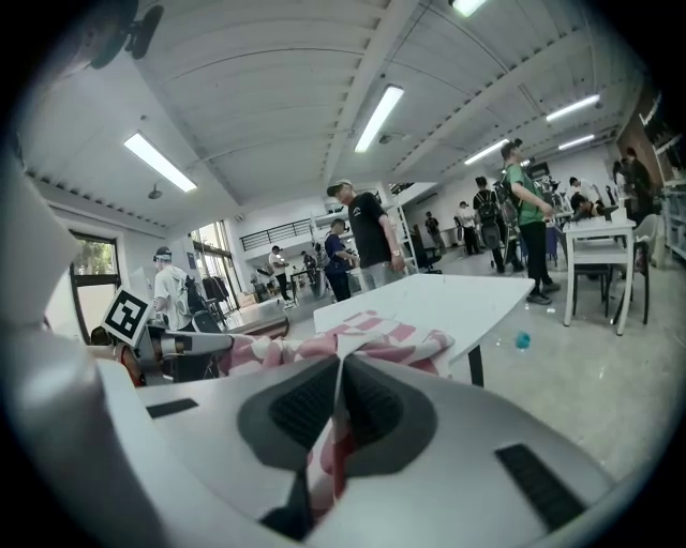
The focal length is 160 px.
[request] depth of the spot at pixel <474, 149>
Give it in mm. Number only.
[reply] 2911
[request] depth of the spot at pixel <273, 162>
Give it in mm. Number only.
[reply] 2259
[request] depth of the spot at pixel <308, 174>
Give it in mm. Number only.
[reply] 3029
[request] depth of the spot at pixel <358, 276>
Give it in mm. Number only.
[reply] 2284
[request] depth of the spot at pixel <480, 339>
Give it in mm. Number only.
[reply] 271
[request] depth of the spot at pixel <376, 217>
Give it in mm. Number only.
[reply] 1248
